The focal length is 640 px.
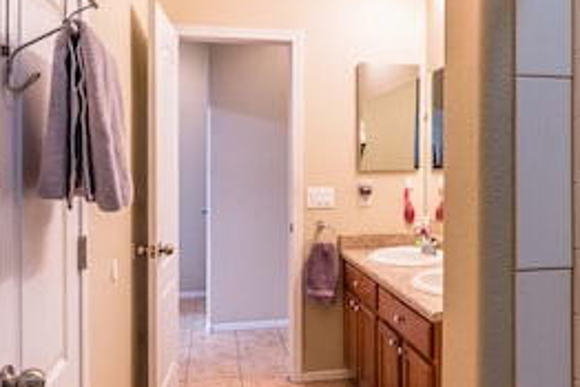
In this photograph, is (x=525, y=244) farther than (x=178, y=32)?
No

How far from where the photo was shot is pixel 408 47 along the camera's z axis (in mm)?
4049

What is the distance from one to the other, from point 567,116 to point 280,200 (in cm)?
482

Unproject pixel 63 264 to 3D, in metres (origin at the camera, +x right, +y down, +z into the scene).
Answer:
(-0.55, 0.19, 1.83)

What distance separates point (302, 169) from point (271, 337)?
1.88 meters

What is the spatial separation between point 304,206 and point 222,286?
6.42 feet

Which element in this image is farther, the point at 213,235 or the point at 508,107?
the point at 213,235

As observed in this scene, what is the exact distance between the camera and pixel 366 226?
4030 mm

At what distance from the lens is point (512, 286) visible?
1041mm

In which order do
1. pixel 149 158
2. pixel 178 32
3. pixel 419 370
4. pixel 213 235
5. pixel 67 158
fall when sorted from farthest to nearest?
pixel 213 235
pixel 178 32
pixel 149 158
pixel 419 370
pixel 67 158

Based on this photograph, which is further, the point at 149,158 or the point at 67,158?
the point at 149,158

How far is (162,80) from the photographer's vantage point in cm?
336

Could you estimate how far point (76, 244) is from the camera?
1.98 metres

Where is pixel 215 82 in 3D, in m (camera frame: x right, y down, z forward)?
(-0.57, -0.94, 5.85)

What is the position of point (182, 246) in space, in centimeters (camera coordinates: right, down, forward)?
(-98, 53, 668)

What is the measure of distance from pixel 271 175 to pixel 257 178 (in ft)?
0.37

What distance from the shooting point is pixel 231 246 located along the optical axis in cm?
577

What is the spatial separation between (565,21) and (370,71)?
3.02 metres

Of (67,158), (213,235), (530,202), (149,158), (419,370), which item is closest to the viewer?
(530,202)

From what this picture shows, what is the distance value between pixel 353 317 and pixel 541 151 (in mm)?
2854

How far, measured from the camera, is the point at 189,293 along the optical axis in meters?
6.78

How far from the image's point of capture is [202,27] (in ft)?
13.0

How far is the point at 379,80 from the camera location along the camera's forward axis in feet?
13.2
